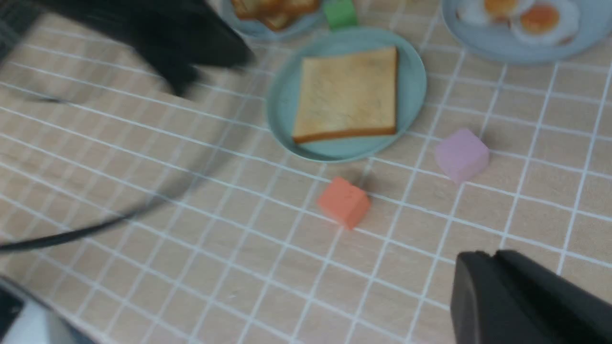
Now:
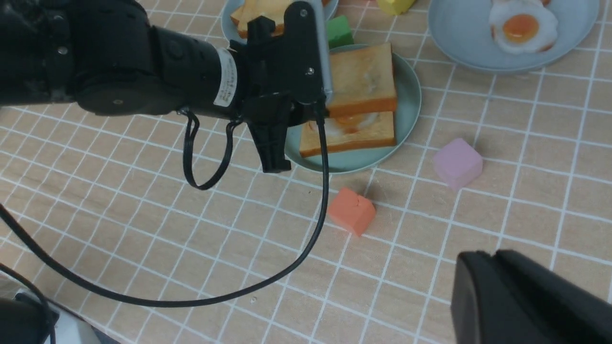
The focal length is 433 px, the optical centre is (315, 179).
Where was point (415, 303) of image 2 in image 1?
[407, 305]
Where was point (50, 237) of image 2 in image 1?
[23, 218]
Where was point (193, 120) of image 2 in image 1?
moved
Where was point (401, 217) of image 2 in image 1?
[397, 211]
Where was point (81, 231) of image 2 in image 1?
[57, 213]
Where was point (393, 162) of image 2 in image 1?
[392, 151]
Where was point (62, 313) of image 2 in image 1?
[29, 301]
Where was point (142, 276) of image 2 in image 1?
[117, 264]
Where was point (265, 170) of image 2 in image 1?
moved
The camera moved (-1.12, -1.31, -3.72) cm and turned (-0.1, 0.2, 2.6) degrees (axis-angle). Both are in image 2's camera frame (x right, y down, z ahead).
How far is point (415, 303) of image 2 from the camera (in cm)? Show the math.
Match in image 1: (407, 305)
Lens distortion: small
With the camera's turn undone = (407, 305) rotated by (0.1, -0.2, -2.6) degrees = (411, 300)
Shift in x = 411 - 415 = -4 px, too small to triangulate
Depth by eye ≈ 42.7 cm
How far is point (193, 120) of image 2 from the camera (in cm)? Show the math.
Match in image 1: it moved, so can't triangulate
Depth by eye ≈ 35.7 cm
